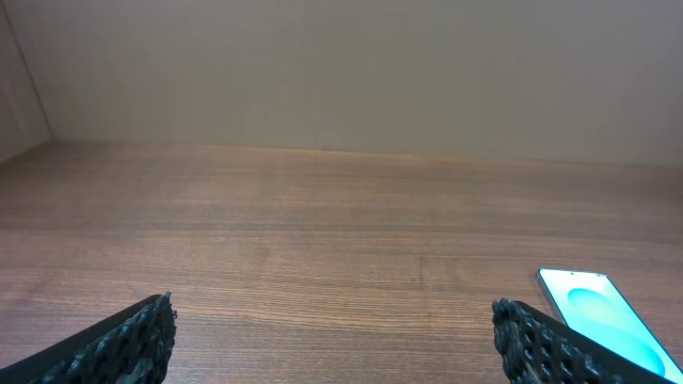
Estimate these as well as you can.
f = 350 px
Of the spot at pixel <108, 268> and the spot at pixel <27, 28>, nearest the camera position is the spot at pixel <108, 268>.
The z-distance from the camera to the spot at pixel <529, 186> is 54.2 cm.
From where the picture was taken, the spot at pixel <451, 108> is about 58.8 cm away.
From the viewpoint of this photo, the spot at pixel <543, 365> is 7.8 cm away.
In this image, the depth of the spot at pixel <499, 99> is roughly 57.7 cm.
